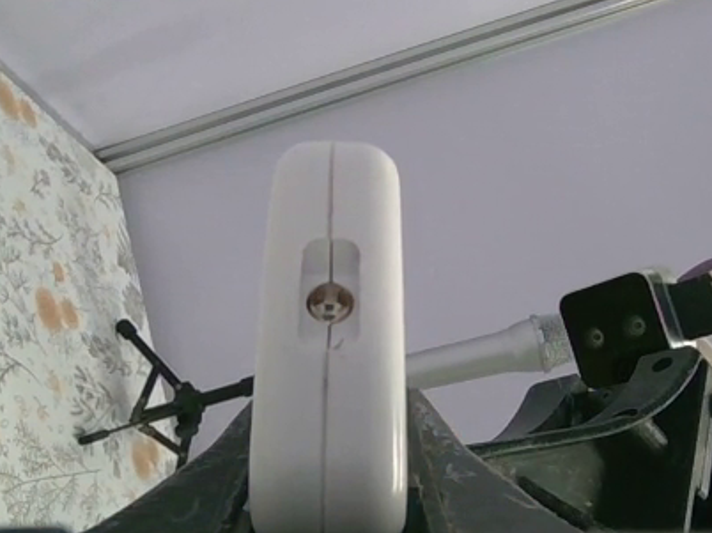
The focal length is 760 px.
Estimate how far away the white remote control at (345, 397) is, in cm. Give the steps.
True size ≈ 1.7 cm
Endpoints: (254, 397), (404, 397)
Size in pixels = 404 - 254 = 150 px
Depth = focal length × true size / size in pixels = 760 × 1.7 / 150 = 8.6 cm
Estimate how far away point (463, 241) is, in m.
0.891
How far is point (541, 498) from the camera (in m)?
0.203
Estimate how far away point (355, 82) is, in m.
0.931
